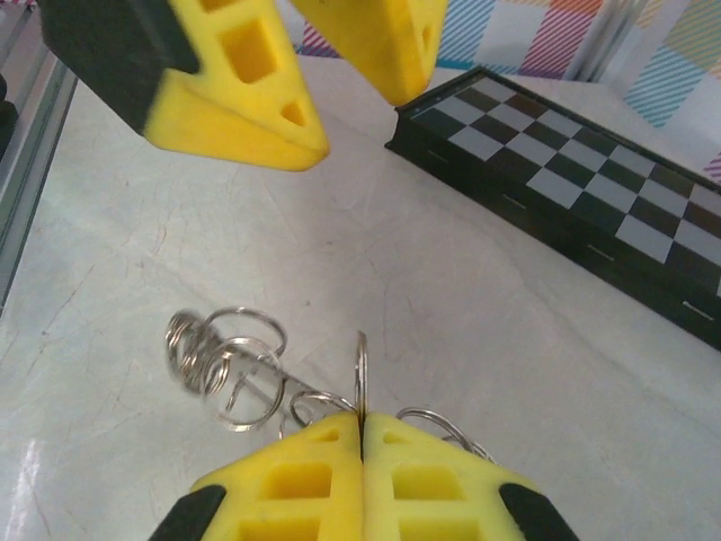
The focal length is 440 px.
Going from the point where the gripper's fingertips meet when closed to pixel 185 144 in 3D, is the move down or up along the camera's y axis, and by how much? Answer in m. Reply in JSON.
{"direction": "up", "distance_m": 0.062}

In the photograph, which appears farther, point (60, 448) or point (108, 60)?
point (60, 448)

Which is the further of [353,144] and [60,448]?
[353,144]

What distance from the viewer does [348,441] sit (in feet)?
0.26

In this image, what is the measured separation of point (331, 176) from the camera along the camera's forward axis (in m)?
0.39

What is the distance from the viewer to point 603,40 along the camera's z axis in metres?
0.68

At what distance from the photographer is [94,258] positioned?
0.940ft

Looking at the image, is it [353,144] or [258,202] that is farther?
[353,144]

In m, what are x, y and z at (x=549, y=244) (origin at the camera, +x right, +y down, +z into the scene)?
(0.168, -0.024, 0.382)

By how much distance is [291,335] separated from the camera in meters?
0.28

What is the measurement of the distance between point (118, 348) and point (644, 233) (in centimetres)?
39.0

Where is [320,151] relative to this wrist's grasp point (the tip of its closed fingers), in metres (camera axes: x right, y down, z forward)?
(-0.009, -0.062, 0.007)

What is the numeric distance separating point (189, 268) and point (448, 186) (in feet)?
0.80

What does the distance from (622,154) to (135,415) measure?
18.77 inches

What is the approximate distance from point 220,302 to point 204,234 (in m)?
0.06

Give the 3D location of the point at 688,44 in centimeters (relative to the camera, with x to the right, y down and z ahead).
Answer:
(43.6, -29.7, 57.4)

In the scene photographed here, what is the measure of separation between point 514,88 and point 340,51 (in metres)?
0.43

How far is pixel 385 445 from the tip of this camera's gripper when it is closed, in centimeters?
1.8

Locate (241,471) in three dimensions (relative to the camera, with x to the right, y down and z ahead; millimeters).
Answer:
(-18, 31, 68)

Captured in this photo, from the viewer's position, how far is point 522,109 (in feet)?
1.52

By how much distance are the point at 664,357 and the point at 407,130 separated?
0.28 meters

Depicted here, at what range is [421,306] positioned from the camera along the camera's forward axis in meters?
0.31

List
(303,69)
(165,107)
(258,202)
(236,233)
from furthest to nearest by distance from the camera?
(303,69)
(258,202)
(236,233)
(165,107)

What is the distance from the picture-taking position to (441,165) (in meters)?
0.41

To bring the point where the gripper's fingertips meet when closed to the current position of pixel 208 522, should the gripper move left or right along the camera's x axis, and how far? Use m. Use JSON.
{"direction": "left", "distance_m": 0.020}

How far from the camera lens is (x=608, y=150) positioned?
0.44 metres

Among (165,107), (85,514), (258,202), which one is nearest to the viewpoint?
(165,107)
